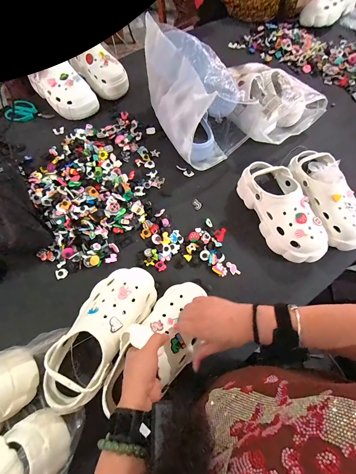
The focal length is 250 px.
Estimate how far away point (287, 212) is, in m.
0.548
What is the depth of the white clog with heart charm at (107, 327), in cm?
47.6
